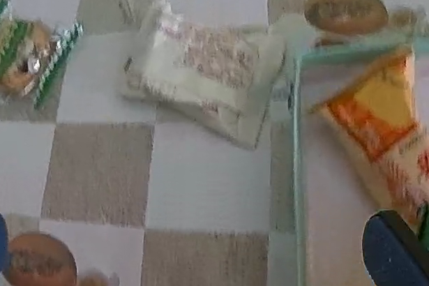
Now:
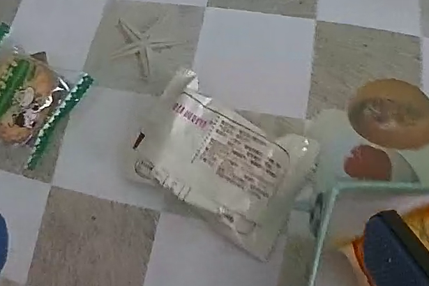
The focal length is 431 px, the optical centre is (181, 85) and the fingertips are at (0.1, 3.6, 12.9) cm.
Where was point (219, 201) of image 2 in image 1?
[202, 94]
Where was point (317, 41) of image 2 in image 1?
out of view
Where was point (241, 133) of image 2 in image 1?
[212, 36]
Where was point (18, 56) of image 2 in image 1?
[17, 20]
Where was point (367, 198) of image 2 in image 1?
[333, 65]
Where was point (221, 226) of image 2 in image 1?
[209, 119]
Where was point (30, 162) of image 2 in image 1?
[36, 104]
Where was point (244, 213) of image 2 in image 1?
[227, 103]
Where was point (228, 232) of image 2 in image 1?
[216, 124]
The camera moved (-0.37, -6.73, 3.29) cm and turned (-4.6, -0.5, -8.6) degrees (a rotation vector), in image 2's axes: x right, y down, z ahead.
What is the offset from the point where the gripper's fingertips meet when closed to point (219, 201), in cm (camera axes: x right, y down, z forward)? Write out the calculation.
Match in image 1: (202, 94)
Lens distortion: small
Without the rotation = (202, 94) rotated by (4.6, 0.5, 8.6) degrees = (207, 63)
Parallax in y = 63 − 201 = -138 px
Pixels from centre = 63 − 85 = -22 px
Depth = (focal length × move down − pixels from centre × move ahead) / parallax = (431 × (-6.73) − (-22) × 3.29) / (-138) = (-2900.63 − (-72.38)) / (-138) = -2828.25 / (-138) = 20.5 cm
Right of the camera ≈ 1.9 cm
Down from the camera ≈ 5.7 cm
Offset = (right, down, depth) − fingertips = (1.9, 5.7, 20.5) − (0.1, 3.6, 12.9) = (1.8, 2.1, 7.6) cm
Is that point where the fingertips would close? no
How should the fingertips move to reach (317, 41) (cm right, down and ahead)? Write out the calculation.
Match in image 1: out of view, so can't triangulate
Depth ≈ 24.0 cm
Right of the camera ≈ 7.9 cm
Down from the camera ≈ -2.5 cm
Offset = (right, down, depth) − fingertips = (7.9, -2.5, 24.0) − (0.1, 3.6, 12.9) = (7.8, -6.1, 11.1) cm
Is that point where the fingertips would close? no
